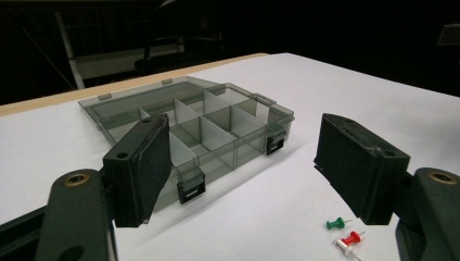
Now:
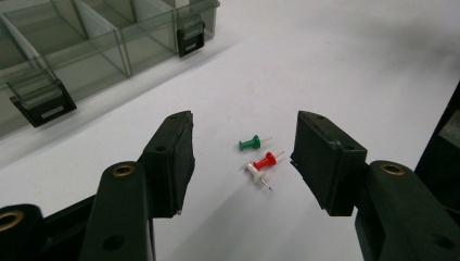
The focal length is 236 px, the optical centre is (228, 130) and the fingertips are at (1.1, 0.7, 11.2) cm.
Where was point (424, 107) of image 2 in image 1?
out of view
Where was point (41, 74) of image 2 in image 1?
[194, 169]
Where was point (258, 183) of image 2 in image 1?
[349, 256]
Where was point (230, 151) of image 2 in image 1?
[320, 229]
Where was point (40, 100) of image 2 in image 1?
[192, 185]
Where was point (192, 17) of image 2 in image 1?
[279, 129]
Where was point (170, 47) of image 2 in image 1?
[259, 148]
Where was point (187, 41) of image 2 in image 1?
[273, 144]
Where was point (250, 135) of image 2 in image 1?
[333, 217]
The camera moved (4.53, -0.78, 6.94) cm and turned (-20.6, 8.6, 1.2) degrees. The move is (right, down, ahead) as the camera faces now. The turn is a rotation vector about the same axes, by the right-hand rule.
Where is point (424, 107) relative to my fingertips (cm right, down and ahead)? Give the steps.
Match in image 1: out of view, so can't triangulate
Estimated depth ≈ 20.6 cm
Right of the camera ≈ 17.3 cm
Down from the camera ≈ -2.0 cm
Offset = (right, down, depth) − fingertips = (17.3, -2.0, 20.6) − (1.1, 0.7, 11.2) = (16.2, -2.7, 9.4) cm
Between the fingers? no
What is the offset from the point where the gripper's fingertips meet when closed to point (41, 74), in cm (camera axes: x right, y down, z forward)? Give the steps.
Match in image 1: (194, 169)
Lens distortion: small
Corrected for the turn = (194, 169) rotated by (20.6, -8.6, -1.2) degrees = (156, 84)
Shift in x = 156 − 41 = 115 px
Pixels from centre = 156 − 228 = -72 px
Depth = (focal length × move right − pixels from centre × move ahead) / shift = (236 × 4.53 − (-72) × 6.94) / 115 = (1069.08 − (-499.68)) / 115 = 1568.76 / 115 = 13.6 cm
Right of the camera ≈ -10.9 cm
Down from the camera ≈ -3.3 cm
Offset = (right, down, depth) − fingertips = (-10.9, -3.3, 13.6) − (1.1, 0.7, 11.2) = (-12.0, -4.0, 2.4) cm
Between the fingers? no
